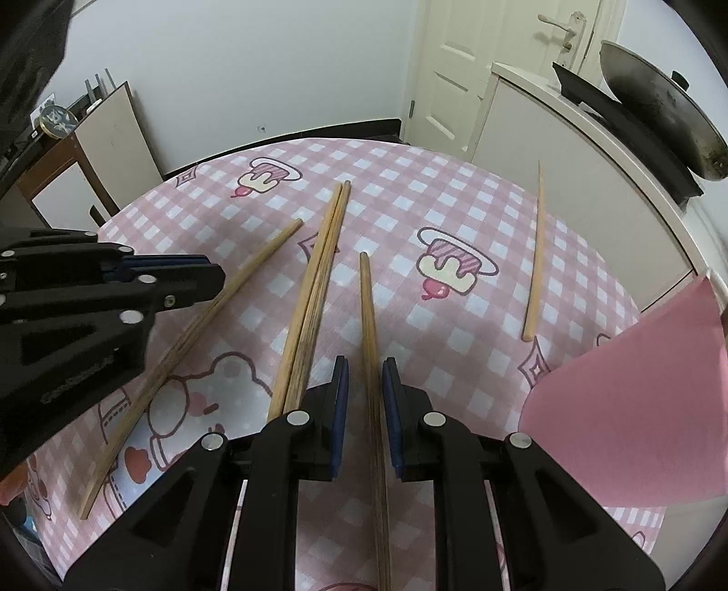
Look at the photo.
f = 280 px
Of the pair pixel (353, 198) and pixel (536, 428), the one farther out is pixel (353, 198).
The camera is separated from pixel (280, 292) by 5.7 in.
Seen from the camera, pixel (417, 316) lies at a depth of 5.6 in.
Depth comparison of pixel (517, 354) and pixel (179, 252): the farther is pixel (179, 252).
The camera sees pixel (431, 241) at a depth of 6.6 in.
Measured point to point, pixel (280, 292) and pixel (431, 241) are 3.7 in apart.
